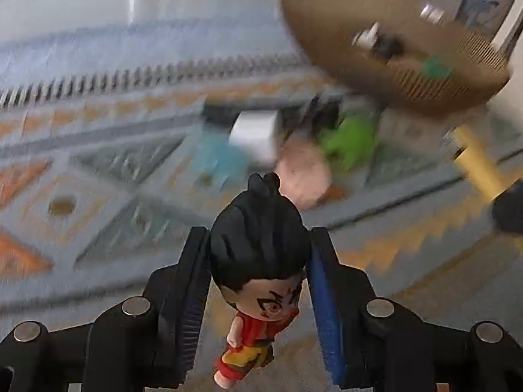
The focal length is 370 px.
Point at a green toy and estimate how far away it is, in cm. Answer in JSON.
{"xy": [351, 144], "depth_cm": 26.2}
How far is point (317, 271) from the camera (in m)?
0.098
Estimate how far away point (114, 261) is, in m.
0.183
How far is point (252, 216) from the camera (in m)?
0.107
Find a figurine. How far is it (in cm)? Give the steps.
Position in the image: (258, 236)
Edge pixels: (215, 282), (303, 279)
Span in pixels = √((303 − 215)² + (282 − 279)²) = 88 px
True span ≈ 2.6 cm
Distance = focal length × true span / span in pixels = 370 × 2.6 / 88 = 10.9 cm
